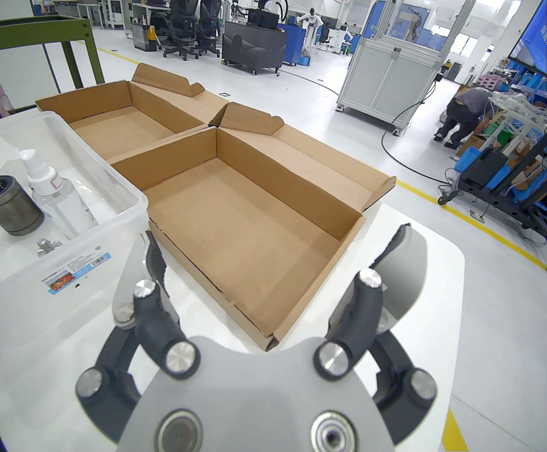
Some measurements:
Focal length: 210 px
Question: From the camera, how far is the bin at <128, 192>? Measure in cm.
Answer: About 24 centimetres from the camera.

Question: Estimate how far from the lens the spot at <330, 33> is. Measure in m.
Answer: Its depth is about 5.64 metres.

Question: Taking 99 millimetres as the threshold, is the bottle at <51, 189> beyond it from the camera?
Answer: Yep

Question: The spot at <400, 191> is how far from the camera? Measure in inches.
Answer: The depth is 65 inches.

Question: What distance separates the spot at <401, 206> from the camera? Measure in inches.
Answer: 59 inches.

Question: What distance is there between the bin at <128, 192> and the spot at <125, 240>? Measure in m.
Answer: It comes to 0.06 metres.

